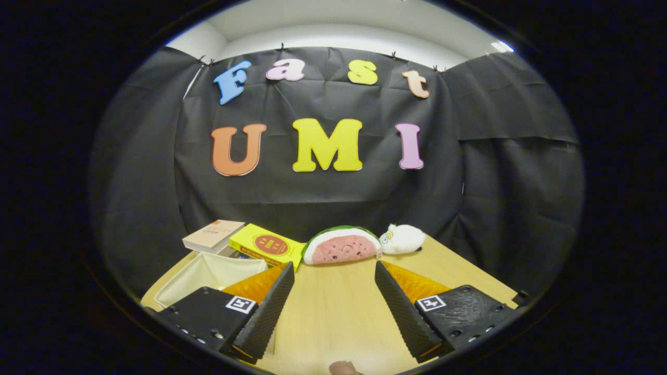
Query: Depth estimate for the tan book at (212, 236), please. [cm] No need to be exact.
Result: 49 cm.
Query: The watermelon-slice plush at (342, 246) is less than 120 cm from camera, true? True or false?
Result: True.
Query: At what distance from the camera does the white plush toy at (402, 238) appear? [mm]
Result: 588 mm.
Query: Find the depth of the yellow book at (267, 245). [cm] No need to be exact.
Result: 54 cm.
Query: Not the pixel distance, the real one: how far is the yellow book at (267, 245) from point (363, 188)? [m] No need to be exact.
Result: 0.57 m.
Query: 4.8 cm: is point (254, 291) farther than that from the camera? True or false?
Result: True.
